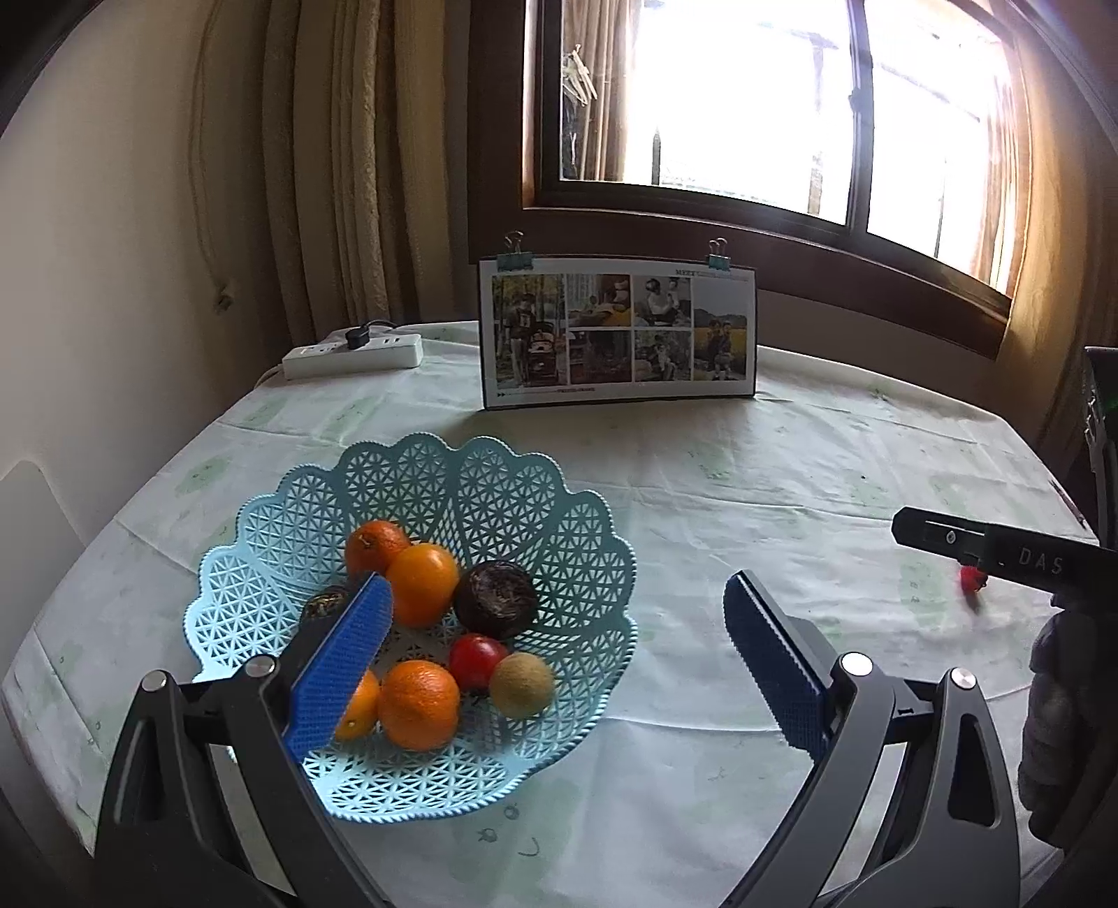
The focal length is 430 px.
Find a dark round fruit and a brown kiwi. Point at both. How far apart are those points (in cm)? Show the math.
Dark round fruit: pixel (497, 599), depth ≈ 19.6 cm
Brown kiwi: pixel (523, 683), depth ≈ 15.0 cm
Gap in the image plane ≈ 2.5 cm
Depth gap = 19.6 − 15.0 = 4.6 cm
Distance = √(gap in the image plane² + depth gap²) = √(2.5² + 4.6²) = 5.2 cm
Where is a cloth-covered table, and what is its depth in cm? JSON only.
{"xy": [769, 455], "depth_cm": 34.9}
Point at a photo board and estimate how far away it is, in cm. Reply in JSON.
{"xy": [619, 330], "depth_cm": 40.2}
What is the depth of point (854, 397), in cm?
45.8
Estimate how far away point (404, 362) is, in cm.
48.7
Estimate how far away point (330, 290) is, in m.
0.72
